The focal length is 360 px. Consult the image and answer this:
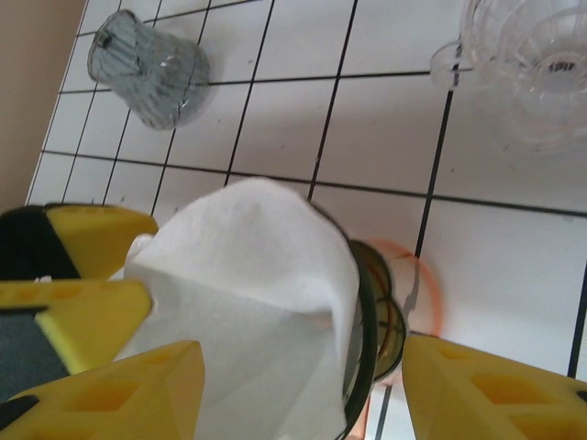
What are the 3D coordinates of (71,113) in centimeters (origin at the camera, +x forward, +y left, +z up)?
(55.7, 34.5, 17.2)

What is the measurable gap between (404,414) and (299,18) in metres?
0.366

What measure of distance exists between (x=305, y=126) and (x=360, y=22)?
0.106 metres

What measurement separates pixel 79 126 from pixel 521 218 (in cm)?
57.7

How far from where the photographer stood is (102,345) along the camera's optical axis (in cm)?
13.2

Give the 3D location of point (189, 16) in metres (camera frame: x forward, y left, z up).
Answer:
(0.454, 0.131, 0.262)

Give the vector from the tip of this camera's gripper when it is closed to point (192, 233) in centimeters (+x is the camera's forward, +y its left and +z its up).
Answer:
(4.8, 4.1, 3.1)

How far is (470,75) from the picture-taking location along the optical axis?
0.891 ft

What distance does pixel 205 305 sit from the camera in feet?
0.508

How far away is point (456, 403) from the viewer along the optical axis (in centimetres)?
6.3

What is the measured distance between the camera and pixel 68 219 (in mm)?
215

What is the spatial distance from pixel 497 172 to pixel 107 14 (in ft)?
1.980

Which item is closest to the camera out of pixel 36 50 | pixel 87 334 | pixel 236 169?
pixel 87 334

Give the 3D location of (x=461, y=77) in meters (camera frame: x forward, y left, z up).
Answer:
(0.274, -0.129, 0.112)

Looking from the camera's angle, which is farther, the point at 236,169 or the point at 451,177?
the point at 236,169

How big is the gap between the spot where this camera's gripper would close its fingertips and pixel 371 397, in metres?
0.202

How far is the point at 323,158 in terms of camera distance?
32.1 centimetres

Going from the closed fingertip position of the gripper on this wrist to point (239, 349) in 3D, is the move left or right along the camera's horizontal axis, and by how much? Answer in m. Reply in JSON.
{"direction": "left", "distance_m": 0.025}

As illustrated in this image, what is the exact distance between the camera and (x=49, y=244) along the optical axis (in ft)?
0.705

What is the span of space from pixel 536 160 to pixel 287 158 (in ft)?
0.645

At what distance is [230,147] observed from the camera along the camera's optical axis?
379 mm

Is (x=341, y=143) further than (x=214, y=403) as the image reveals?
Yes

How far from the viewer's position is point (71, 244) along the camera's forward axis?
0.718 ft

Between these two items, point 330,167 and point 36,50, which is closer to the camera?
point 330,167

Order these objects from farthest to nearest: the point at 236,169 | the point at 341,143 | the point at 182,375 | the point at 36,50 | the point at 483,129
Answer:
1. the point at 36,50
2. the point at 236,169
3. the point at 341,143
4. the point at 483,129
5. the point at 182,375

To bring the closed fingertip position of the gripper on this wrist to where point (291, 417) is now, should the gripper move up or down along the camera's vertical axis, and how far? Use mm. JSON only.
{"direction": "down", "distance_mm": 41}

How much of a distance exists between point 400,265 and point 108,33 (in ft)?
1.213
